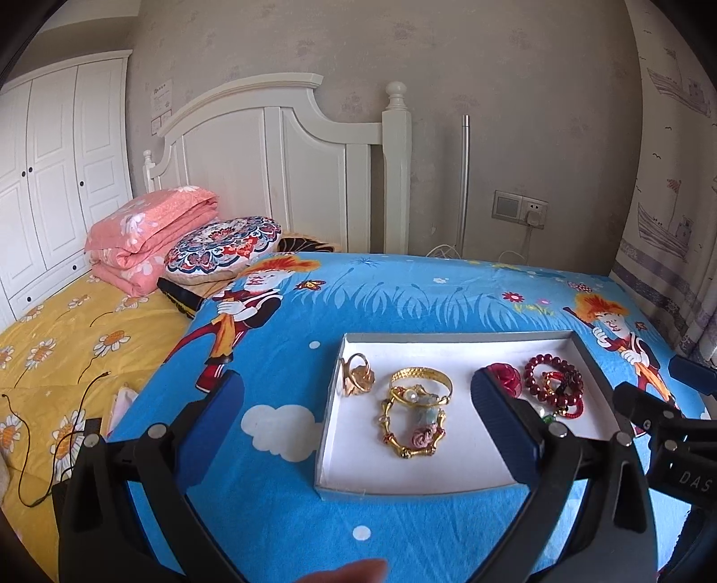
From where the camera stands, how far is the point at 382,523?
0.15 m

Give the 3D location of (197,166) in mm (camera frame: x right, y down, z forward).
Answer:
(-749, -605, 1037)

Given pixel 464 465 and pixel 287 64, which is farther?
pixel 287 64

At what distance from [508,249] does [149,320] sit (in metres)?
1.13

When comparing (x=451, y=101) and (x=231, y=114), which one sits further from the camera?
(x=231, y=114)

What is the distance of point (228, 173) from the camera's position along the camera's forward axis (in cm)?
99.5

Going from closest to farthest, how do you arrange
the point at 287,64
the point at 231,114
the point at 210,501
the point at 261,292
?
the point at 210,501, the point at 261,292, the point at 287,64, the point at 231,114

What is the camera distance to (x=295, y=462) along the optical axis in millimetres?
197

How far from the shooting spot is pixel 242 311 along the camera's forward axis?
1.245 ft

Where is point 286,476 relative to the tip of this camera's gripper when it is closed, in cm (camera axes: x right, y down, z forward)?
(-5.8, 11.2, 5.4)

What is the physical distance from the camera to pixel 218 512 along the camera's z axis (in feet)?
0.48

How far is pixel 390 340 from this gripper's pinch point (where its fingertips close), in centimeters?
16.8

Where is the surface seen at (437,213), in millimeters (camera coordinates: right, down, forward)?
(251, -256, 819)

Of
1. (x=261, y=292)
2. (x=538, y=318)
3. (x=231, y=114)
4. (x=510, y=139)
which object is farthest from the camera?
(x=231, y=114)

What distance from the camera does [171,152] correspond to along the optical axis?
1.06m

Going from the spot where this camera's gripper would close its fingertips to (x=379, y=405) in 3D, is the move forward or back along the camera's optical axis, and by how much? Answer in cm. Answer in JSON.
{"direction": "forward", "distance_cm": 11.3}

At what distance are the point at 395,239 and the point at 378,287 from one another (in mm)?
460

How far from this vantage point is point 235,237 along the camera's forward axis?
0.69 metres

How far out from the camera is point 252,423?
0.23m

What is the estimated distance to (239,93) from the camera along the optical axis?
78.3 cm

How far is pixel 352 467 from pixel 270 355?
16.7 cm

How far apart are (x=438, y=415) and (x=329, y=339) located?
163 mm

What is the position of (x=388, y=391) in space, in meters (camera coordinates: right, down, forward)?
(0.030, 0.093, 0.256)

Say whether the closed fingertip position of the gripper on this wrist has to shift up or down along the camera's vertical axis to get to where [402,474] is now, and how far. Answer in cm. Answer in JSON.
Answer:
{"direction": "down", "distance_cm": 10.7}

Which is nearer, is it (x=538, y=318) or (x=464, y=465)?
(x=464, y=465)

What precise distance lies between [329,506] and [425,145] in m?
0.86

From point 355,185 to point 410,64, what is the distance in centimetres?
44.7
